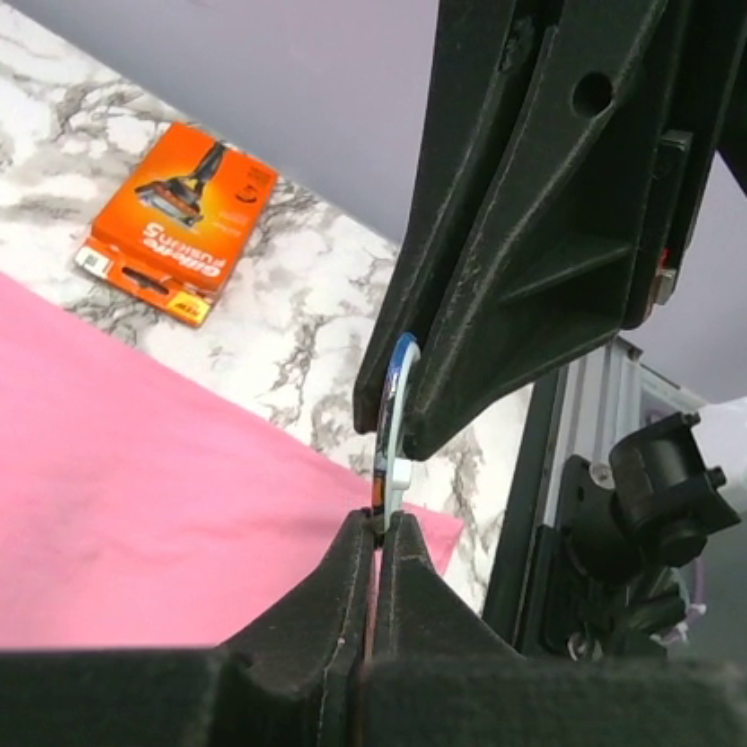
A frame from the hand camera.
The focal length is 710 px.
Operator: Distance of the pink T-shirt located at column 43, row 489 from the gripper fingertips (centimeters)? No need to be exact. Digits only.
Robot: 33
